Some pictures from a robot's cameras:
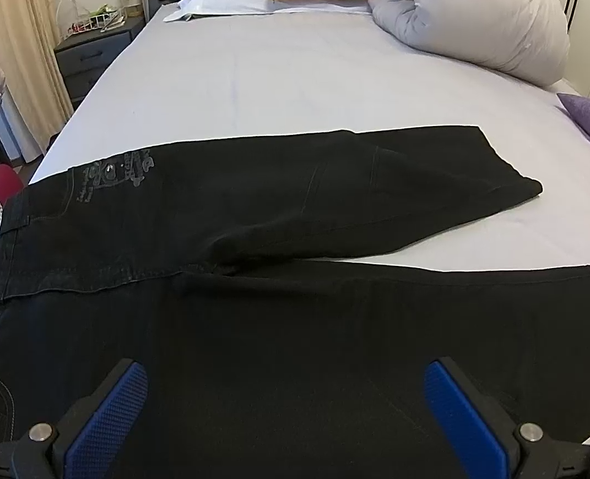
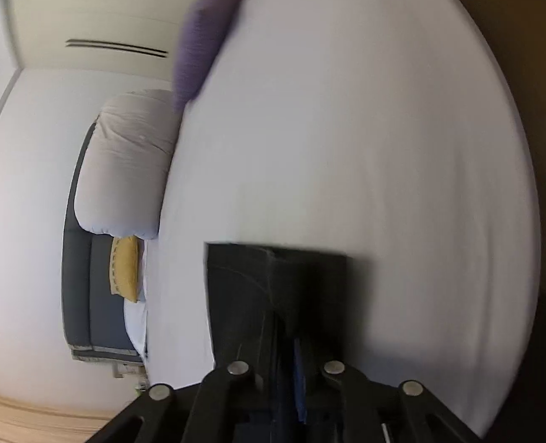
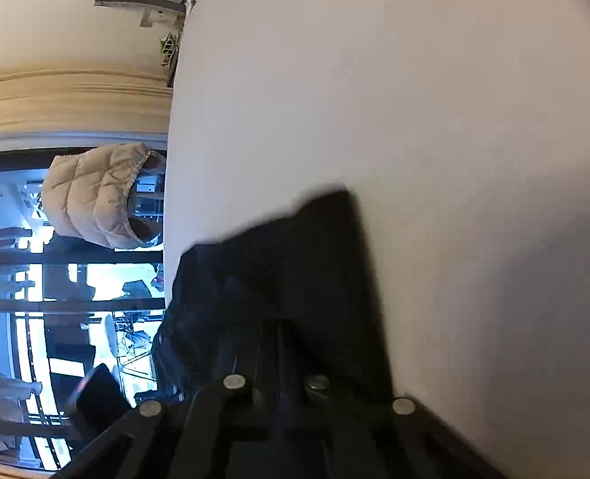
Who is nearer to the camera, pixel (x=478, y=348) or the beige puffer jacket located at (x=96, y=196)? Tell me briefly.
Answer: pixel (x=478, y=348)
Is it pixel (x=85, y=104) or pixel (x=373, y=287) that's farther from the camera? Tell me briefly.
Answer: Pixel (x=85, y=104) is further away.
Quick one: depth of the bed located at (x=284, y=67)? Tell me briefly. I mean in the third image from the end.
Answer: 67.8 cm from the camera.
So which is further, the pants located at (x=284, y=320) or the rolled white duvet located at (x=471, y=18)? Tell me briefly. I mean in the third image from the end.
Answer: Probably the rolled white duvet.
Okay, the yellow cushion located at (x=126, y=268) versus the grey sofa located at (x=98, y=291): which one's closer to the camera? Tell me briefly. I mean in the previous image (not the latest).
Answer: The yellow cushion is closer to the camera.
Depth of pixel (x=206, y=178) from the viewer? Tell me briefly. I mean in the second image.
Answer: Looks like 42.6 cm.
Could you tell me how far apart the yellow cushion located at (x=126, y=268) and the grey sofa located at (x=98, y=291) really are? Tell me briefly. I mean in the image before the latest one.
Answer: Just about 58.4 cm.
